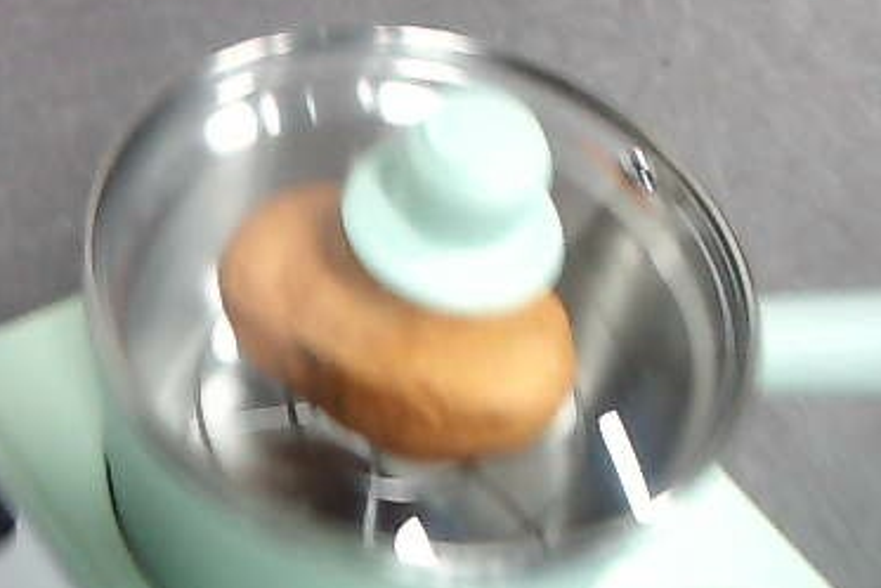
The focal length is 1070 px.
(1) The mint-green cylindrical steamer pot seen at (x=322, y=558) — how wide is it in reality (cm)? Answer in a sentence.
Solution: The real-world width of the mint-green cylindrical steamer pot seen at (x=322, y=558) is close to 17.1 centimeters.
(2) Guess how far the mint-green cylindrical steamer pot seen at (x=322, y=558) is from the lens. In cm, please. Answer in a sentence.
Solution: Looking through the camera, the mint-green cylindrical steamer pot seen at (x=322, y=558) is about 21.7 centimeters away.
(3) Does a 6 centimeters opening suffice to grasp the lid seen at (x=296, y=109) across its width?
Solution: No.
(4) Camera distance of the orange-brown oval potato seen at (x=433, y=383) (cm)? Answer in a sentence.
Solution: Along the camera's viewing axis, the orange-brown oval potato seen at (x=433, y=383) is 24.8 centimeters out.
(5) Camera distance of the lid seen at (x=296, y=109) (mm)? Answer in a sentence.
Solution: The range from the camera to the lid seen at (x=296, y=109) is 282 millimeters.
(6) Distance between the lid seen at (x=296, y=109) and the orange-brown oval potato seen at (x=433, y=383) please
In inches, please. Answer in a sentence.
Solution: The distance of the lid seen at (x=296, y=109) from the orange-brown oval potato seen at (x=433, y=383) is about 3.5 inches.
